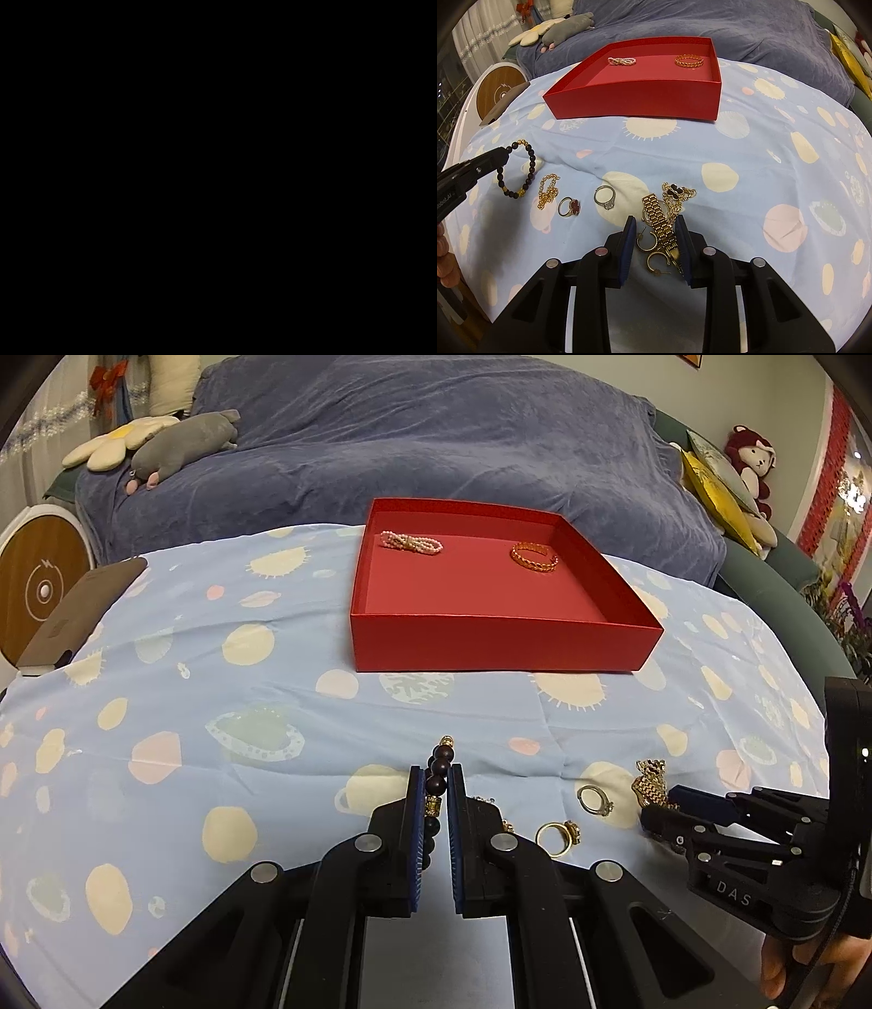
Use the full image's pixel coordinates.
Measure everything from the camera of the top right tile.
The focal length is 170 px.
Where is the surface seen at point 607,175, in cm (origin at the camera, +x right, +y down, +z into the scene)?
(-4.4, -0.1, 15.3)

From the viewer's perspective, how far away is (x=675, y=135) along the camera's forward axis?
0.175 m

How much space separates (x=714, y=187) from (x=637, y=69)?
27.4 centimetres

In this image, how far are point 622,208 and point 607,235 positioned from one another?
0.089 feet

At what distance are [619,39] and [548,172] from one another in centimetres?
82.3

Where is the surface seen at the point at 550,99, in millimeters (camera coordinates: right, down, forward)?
(-152, -112, 189)

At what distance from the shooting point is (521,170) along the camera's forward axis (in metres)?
0.180

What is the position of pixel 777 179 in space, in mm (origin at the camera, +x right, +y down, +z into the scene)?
(122, 3, 133)

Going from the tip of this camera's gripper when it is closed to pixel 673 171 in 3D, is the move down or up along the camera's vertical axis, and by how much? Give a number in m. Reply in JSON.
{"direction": "up", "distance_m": 0.040}

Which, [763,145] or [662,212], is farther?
[763,145]

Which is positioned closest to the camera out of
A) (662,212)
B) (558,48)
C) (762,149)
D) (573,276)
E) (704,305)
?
(573,276)

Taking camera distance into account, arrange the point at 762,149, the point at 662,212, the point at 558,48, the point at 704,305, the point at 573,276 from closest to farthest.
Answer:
1. the point at 573,276
2. the point at 704,305
3. the point at 662,212
4. the point at 762,149
5. the point at 558,48

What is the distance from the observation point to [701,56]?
289 mm

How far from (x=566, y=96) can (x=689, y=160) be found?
7.05 inches

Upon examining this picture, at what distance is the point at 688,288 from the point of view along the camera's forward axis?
0.324 ft

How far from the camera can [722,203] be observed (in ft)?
0.428

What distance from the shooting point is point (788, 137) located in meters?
0.154

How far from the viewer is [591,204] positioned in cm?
14.3

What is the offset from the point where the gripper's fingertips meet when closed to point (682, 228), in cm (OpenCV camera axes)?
(1.6, -0.4, -3.2)

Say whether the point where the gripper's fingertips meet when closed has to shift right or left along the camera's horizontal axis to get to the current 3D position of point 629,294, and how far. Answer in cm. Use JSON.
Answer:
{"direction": "left", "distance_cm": 2.0}

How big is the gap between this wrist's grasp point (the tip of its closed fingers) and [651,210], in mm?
10

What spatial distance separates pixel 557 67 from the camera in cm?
76.5

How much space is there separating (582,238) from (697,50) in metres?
0.392

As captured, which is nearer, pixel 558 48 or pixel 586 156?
pixel 586 156

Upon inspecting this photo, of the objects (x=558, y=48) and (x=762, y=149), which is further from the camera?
(x=558, y=48)

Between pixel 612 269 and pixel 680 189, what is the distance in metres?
0.090

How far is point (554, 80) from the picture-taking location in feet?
1.078
